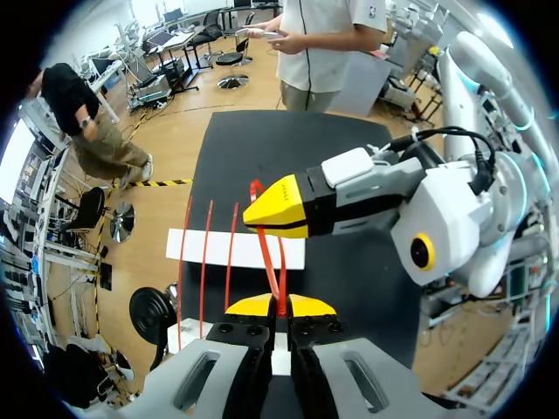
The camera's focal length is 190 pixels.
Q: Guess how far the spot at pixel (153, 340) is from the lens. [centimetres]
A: Somewhere near 60.9 centimetres.
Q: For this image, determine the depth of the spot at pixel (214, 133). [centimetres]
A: About 54.1 centimetres from the camera.
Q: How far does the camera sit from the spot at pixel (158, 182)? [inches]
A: I'd say 52.1 inches.
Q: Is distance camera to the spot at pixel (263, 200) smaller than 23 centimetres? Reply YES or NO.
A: YES
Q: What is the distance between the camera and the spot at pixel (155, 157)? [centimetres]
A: It's 140.0 centimetres away.
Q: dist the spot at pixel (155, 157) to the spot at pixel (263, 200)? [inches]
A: The distance is about 72.3 inches.
